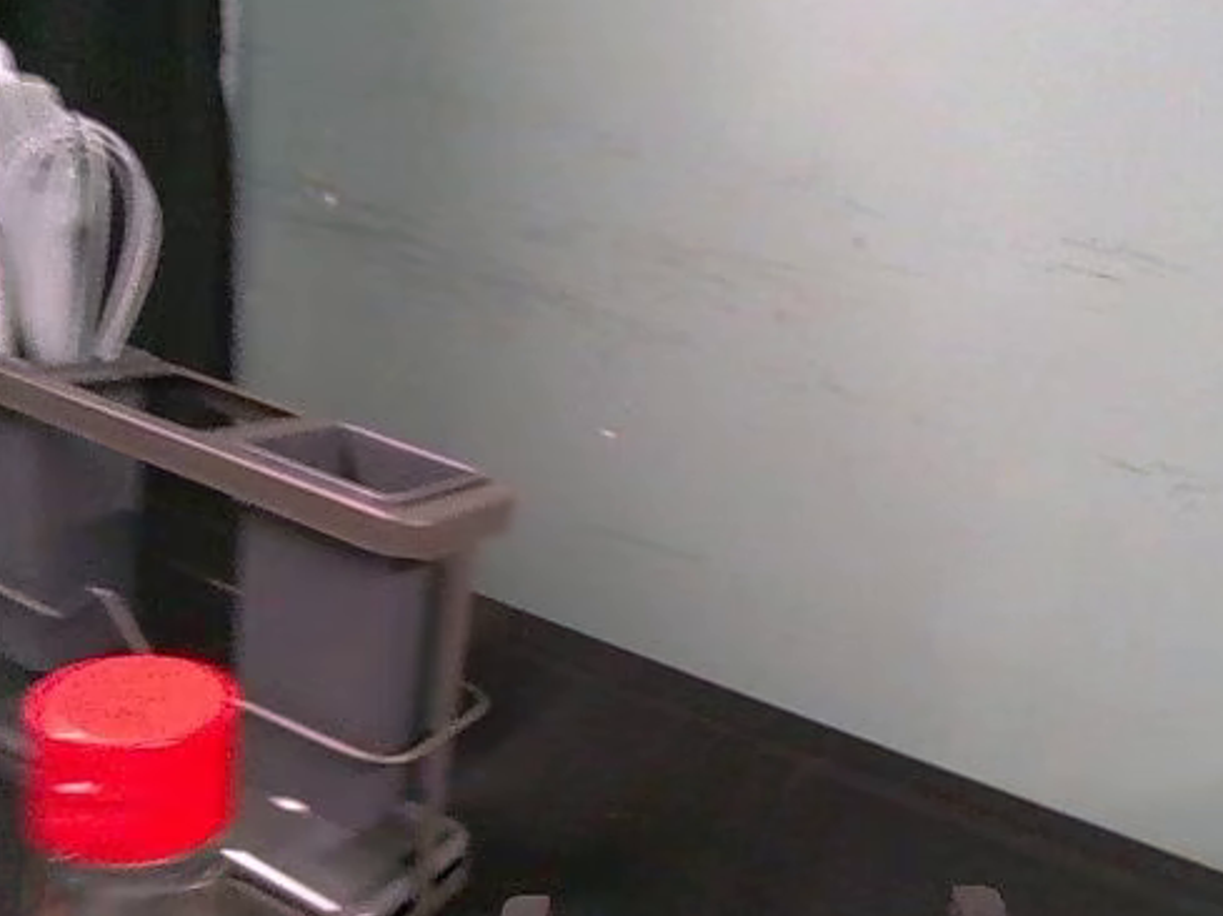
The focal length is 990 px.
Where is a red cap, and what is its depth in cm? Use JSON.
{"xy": [131, 732], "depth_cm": 14.5}
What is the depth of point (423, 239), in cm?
89.7
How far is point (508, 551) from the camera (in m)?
0.96
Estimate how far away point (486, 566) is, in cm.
97.1
